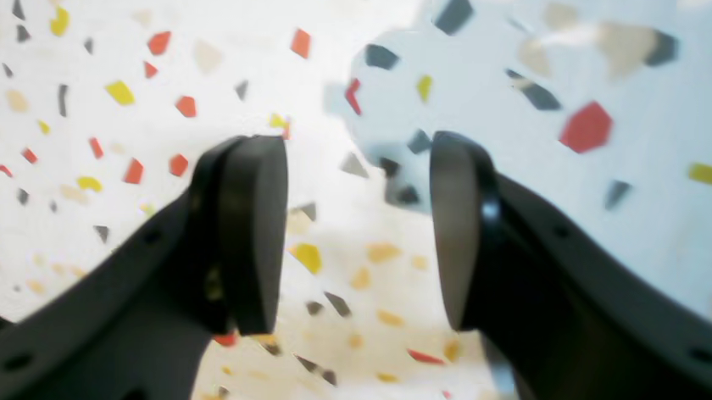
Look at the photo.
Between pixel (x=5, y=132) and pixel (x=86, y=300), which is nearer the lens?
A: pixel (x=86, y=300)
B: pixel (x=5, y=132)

A

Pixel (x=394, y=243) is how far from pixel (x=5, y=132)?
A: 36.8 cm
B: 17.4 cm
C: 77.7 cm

B

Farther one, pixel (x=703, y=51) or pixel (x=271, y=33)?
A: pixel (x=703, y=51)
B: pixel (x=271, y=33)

B

